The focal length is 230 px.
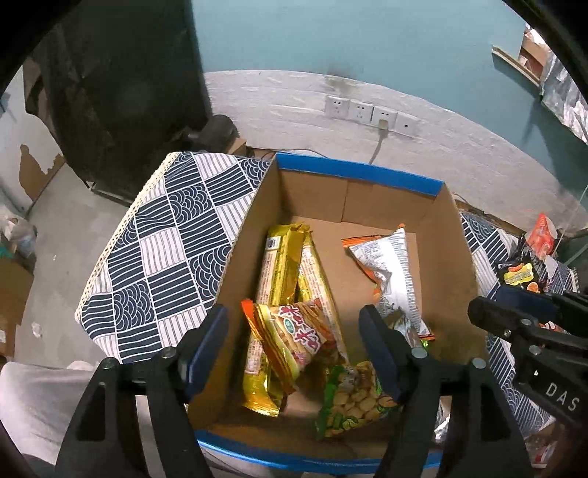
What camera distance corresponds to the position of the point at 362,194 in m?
0.282

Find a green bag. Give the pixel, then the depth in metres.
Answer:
(349, 401), 0.152 metres

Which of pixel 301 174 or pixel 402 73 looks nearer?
pixel 301 174

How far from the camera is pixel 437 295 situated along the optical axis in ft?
0.737

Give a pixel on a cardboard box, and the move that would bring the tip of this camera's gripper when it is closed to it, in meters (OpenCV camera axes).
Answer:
[452,257], offset (0.177, -0.024, 0.074)

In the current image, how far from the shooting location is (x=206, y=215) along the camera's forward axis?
348 millimetres

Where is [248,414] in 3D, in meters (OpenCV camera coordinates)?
(-0.046, 0.174, 0.187)

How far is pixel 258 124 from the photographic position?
831 millimetres

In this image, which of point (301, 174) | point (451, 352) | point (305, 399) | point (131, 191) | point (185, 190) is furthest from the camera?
point (131, 191)

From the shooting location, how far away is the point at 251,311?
0.560 ft

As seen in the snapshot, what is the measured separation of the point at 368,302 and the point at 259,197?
0.597 ft

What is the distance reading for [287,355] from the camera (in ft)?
0.507

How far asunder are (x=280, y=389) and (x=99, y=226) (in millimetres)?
1160

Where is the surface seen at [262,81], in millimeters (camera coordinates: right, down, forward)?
(-111, -609, 656)

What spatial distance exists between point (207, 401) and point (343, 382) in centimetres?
11.4

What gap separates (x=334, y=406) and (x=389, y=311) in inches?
4.28

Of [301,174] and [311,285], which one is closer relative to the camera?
[311,285]

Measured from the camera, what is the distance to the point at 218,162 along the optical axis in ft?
1.289

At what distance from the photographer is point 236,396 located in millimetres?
191

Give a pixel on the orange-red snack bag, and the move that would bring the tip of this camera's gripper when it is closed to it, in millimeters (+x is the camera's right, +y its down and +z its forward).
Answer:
[298, 338], offset (5, 35, 33)
